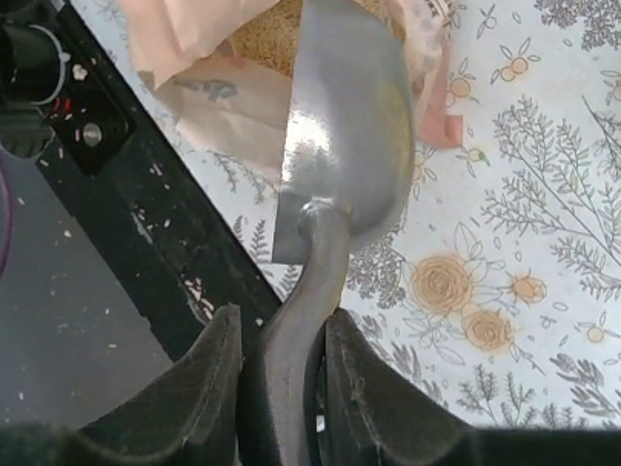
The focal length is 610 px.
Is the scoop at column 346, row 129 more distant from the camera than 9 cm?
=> yes
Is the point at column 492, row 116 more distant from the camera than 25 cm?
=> yes
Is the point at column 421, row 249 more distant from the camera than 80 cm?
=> no
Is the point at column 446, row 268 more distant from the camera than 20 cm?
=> yes
